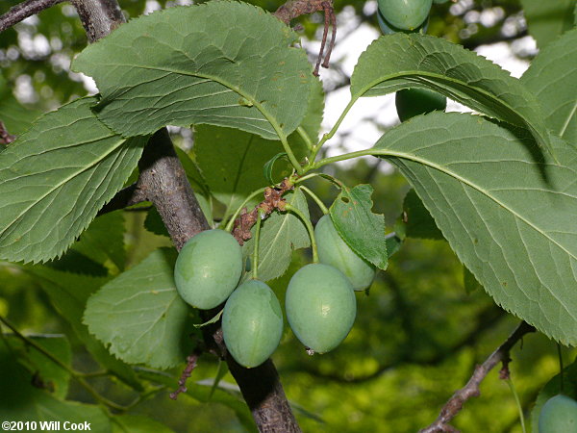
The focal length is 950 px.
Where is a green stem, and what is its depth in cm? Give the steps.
Location: (257, 246)
Opposite edges: (255, 279), (259, 209)
Size in the image = √((259 − 255)² + (279 − 209)²) = 70 px
Real size ≈ 2.0 cm
Depth = focal length × real size ÷ size in the image = 950 × 2.0 ÷ 70 = 27.1 cm
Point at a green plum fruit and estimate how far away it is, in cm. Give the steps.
Location: (252, 323)
Opposite edges: (249, 368), (254, 280)
Size in the image = √((254 − 249)² + (368 − 280)²) = 88 px
Real size ≈ 2.3 cm
Depth = focal length × real size ÷ size in the image = 950 × 2.3 ÷ 88 = 24.8 cm
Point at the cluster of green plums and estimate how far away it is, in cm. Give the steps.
Location: (259, 302)
Opposite edges: (176, 287), (355, 300)
Size in the image = √((355 − 176)² + (300 − 287)²) = 179 px
Real size ≈ 4.8 cm
Depth = focal length × real size ÷ size in the image = 950 × 4.8 ÷ 179 = 25.5 cm
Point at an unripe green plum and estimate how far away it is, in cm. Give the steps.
Location: (320, 306)
Opposite edges: (315, 264), (324, 352)
Size in the image = √((324 − 315)² + (352 − 264)²) = 88 px
Real size ≈ 2.4 cm
Depth = focal length × real size ÷ size in the image = 950 × 2.4 ÷ 88 = 25.9 cm
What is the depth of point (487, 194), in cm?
26.4
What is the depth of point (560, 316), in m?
0.264
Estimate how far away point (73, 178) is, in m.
0.268
